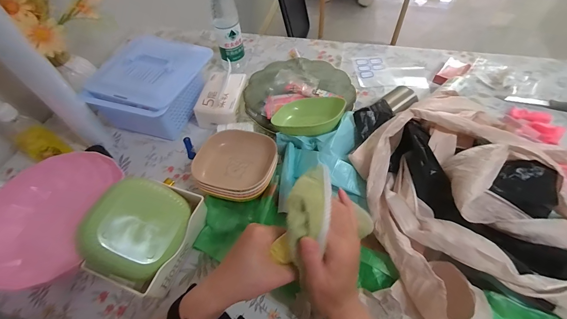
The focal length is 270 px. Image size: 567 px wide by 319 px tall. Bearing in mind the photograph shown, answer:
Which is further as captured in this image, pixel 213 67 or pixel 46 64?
pixel 213 67

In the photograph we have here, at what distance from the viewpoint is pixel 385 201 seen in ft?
1.457

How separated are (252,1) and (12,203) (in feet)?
6.049

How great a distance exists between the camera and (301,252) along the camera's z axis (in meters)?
0.290

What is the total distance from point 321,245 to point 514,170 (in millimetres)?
333

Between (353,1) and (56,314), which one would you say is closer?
(56,314)

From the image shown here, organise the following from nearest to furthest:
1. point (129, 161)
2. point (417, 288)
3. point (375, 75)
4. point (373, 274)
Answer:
1. point (417, 288)
2. point (373, 274)
3. point (129, 161)
4. point (375, 75)

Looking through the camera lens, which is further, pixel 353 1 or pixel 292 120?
pixel 353 1

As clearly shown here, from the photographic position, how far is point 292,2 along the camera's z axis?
195.2cm

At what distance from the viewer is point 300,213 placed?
29.4 cm

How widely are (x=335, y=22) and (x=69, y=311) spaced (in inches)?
104.86

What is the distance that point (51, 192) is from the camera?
525 millimetres

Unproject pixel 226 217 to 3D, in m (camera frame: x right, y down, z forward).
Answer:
(-0.100, 0.102, 0.475)

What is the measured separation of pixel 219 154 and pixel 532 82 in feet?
2.514

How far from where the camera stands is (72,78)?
60.1cm

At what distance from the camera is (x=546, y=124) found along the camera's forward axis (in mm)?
564

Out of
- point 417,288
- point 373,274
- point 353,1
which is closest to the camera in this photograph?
point 417,288

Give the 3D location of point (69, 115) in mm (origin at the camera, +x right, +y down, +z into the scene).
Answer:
(-435, -90, 551)

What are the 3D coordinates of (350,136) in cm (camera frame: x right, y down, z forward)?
(12.3, -4.3, 50.3)

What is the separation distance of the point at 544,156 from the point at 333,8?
2.425 meters

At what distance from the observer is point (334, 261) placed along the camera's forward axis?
295mm

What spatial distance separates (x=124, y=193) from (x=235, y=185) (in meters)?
0.173

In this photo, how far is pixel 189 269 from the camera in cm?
45.8
